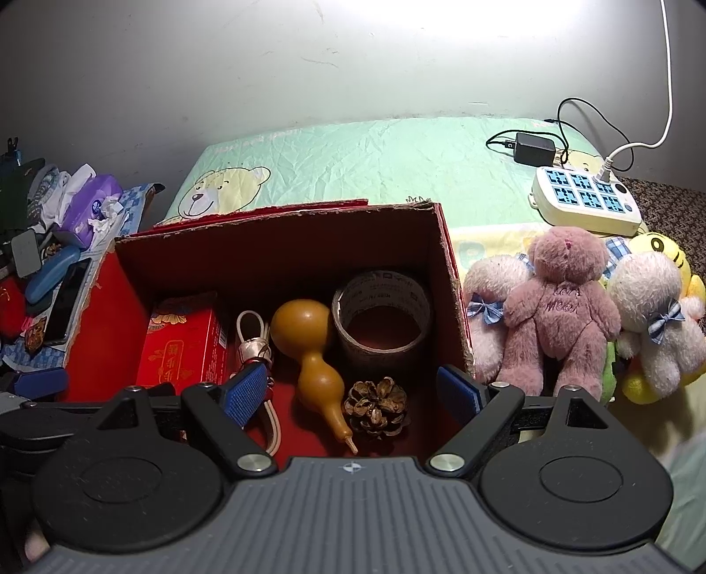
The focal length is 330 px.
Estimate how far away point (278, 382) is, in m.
0.29
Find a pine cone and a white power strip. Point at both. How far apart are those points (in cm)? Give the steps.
Pine cone: at (375, 407), depth ~ 23.8 cm
White power strip: at (587, 198), depth ~ 34.8 cm
Difference across the image ~ 36.2 cm
Depth difference = 34.8 - 23.8 = 11.0 cm
Distance = sqrt(difference across the image**2 + depth difference**2) = sqrt(36.2**2 + 11.0**2) = 37.8 cm
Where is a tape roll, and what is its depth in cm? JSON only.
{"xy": [381, 319], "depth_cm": 32.1}
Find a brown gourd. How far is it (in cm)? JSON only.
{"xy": [311, 348], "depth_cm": 26.9}
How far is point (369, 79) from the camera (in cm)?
49.1
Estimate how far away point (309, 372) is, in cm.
26.1
